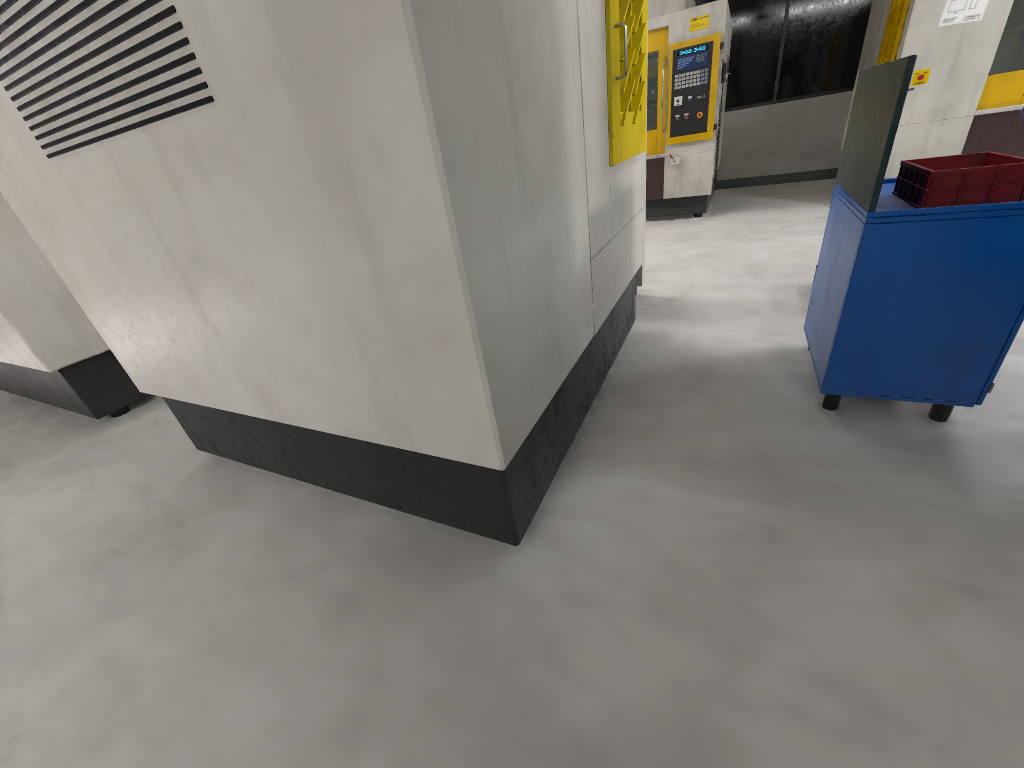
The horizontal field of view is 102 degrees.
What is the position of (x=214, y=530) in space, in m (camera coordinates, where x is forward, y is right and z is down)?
(1.756, -1.265, 0.623)

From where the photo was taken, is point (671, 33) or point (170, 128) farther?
point (671, 33)

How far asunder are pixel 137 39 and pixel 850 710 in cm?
219.0

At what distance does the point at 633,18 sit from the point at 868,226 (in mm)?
1252

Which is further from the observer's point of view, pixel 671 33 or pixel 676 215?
pixel 676 215

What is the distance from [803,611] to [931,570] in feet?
1.343

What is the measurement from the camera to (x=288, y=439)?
5.545 ft

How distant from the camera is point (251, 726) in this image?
3.586 ft

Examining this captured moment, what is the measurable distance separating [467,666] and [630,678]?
17.15 inches

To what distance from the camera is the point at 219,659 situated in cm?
126.4

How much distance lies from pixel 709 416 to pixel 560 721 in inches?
54.77

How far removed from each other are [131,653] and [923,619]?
91.33 inches

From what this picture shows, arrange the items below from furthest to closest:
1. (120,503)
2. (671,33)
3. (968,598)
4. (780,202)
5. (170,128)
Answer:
(780,202) > (671,33) > (120,503) > (968,598) > (170,128)

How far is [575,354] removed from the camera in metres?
1.585

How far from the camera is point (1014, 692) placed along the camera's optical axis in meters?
0.925

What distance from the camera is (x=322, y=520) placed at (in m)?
1.712

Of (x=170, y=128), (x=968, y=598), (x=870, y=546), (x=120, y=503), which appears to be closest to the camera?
(x=170, y=128)

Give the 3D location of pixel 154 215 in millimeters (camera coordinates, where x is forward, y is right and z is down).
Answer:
(1213, -1050, -495)

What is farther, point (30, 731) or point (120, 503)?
point (120, 503)

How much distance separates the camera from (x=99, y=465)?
2.354 m

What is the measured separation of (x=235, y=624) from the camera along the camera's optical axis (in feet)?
4.457

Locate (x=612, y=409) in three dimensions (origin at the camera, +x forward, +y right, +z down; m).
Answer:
(2.085, 0.507, 0.129)

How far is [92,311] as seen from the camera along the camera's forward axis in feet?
5.755
